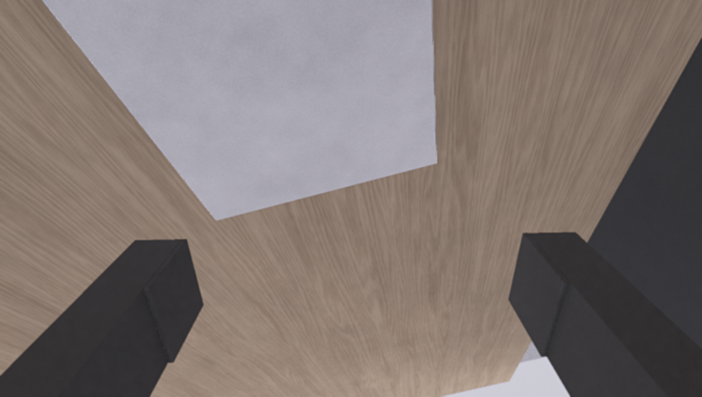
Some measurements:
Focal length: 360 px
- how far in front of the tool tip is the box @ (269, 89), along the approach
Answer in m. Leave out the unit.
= 0.077
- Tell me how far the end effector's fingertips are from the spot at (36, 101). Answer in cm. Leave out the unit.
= 16.7
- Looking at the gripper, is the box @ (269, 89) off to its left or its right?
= left
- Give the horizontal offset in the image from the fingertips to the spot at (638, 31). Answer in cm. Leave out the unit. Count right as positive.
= 14.5
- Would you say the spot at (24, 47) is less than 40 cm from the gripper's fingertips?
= yes
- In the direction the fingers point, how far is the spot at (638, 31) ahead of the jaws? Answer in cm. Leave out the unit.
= 12.5
